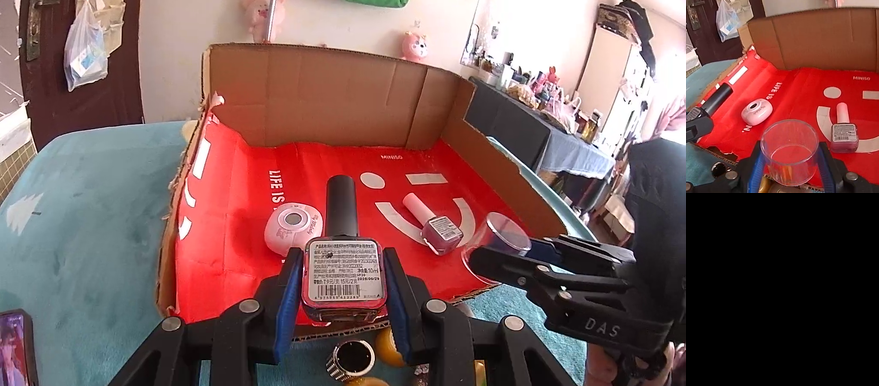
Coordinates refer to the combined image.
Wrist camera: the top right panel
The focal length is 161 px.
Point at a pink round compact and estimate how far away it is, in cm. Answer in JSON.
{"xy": [756, 114], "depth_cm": 24.8}
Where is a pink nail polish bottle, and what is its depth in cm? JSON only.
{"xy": [843, 133], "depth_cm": 18.8}
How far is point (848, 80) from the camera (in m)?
0.303
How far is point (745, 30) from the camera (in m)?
0.339
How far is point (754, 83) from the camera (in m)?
0.337
